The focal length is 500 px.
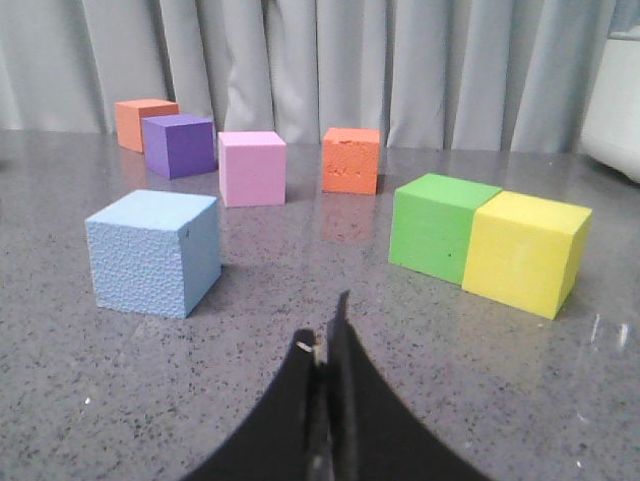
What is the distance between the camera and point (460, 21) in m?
0.699

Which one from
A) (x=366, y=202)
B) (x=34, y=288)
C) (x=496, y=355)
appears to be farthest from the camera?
(x=366, y=202)

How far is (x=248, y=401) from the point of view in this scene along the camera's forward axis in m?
0.248

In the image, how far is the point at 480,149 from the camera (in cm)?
76.6

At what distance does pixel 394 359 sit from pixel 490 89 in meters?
0.566

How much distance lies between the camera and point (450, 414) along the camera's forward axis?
245 mm

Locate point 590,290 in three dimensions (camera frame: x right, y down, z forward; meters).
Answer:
(0.196, 0.036, 0.367)

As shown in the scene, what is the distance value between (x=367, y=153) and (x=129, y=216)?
0.289 metres

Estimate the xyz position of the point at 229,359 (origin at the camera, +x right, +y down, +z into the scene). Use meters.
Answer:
(-0.050, 0.066, 0.278)

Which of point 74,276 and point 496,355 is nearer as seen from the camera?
point 496,355

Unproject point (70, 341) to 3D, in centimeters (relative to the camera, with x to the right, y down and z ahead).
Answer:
(-14.3, 5.7, 28.9)

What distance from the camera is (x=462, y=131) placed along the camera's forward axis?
75.5 centimetres

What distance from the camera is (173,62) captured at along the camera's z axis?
72.4 cm

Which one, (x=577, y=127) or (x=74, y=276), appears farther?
(x=577, y=127)

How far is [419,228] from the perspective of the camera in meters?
0.370

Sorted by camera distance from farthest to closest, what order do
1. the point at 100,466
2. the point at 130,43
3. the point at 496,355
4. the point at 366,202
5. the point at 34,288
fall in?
the point at 130,43
the point at 366,202
the point at 34,288
the point at 496,355
the point at 100,466

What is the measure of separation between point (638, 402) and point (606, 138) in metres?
0.455

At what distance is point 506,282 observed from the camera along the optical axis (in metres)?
0.338

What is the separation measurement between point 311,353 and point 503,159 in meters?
0.690

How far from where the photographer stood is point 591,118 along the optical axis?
2.152 ft

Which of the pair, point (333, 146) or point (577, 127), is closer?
point (333, 146)

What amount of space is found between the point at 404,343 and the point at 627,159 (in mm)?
446

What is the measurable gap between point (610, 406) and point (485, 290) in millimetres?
110
